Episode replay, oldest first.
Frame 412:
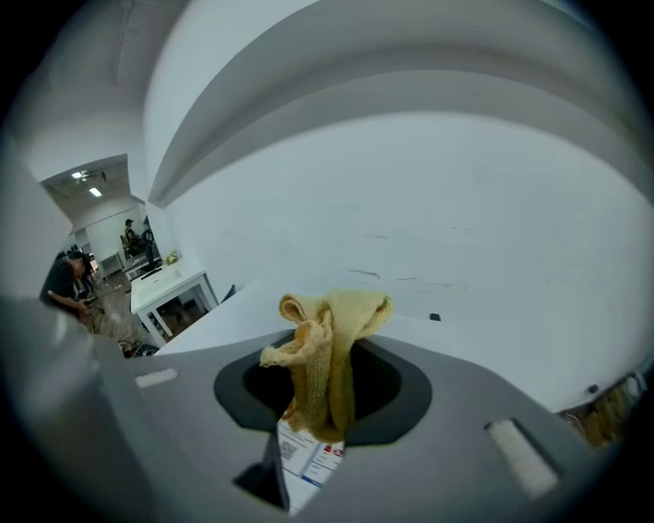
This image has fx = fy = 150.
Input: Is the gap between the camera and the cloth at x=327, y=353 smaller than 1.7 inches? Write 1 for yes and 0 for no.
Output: 0
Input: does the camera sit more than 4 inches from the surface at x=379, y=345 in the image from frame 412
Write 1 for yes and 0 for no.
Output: 0
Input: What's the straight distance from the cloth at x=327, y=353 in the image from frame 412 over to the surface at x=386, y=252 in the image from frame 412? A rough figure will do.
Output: About 11 inches
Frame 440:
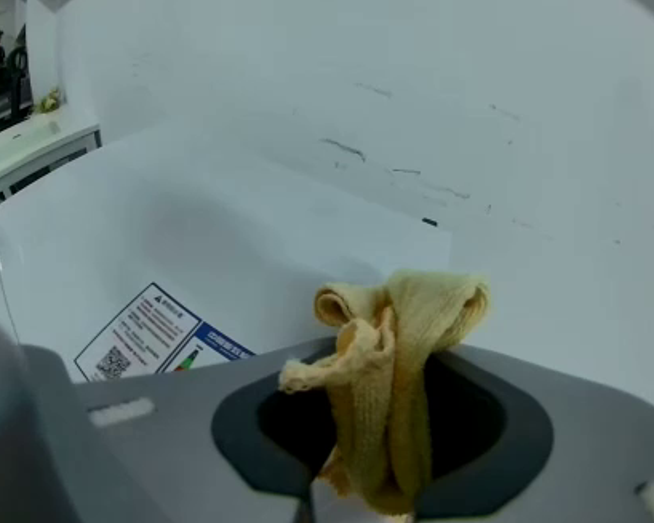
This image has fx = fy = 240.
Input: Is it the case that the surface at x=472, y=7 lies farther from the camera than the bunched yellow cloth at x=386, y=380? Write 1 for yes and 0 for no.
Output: 1
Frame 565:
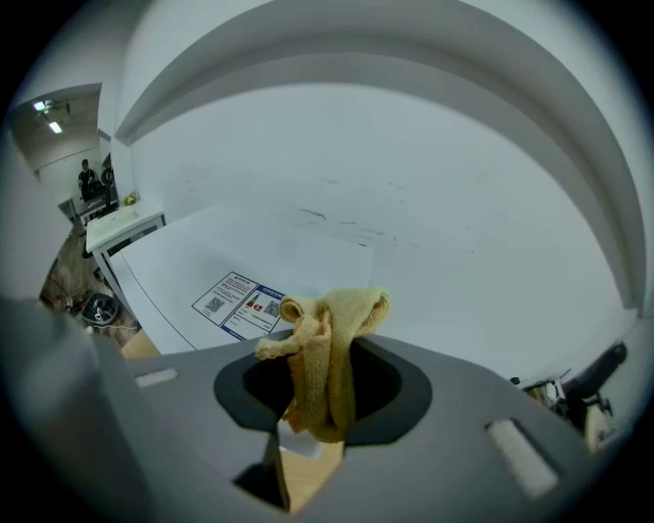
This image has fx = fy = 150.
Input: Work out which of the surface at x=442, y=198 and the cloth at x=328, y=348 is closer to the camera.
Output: The cloth at x=328, y=348
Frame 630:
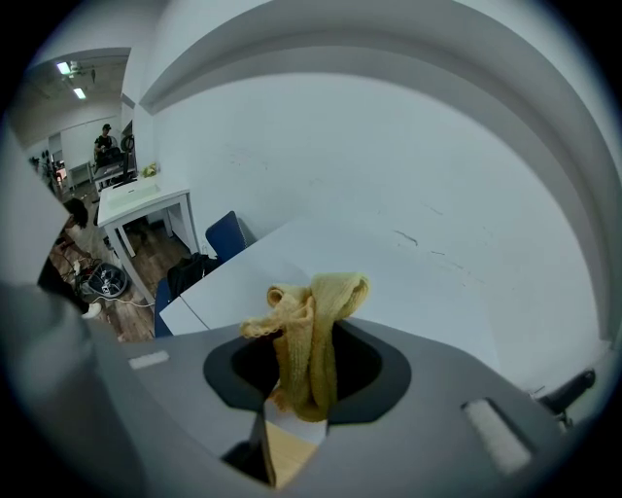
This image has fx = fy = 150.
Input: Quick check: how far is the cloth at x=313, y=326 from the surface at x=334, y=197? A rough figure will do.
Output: About 15 inches
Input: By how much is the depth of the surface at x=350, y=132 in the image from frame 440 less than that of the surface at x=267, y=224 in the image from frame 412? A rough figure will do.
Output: 6 inches
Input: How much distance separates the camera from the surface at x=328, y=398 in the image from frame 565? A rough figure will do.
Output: About 3 inches
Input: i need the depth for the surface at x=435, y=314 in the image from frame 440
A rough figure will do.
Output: About 3 inches
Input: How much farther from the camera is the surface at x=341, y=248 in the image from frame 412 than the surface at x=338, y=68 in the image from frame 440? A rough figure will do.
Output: 4 inches
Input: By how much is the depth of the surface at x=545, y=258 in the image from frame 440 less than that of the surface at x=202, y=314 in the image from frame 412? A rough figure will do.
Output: 52 inches
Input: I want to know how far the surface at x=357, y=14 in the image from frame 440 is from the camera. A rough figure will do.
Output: About 8 inches
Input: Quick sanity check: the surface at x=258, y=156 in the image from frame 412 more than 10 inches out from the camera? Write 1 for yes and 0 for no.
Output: 1
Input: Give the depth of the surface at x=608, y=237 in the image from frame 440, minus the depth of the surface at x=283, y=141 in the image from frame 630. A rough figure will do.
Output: -8 inches
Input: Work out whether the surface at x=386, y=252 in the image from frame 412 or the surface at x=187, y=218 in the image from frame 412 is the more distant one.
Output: The surface at x=187, y=218 in the image from frame 412
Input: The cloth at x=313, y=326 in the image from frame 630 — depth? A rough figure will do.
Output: About 3 inches
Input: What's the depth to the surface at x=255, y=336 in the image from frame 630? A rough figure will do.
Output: About 3 inches
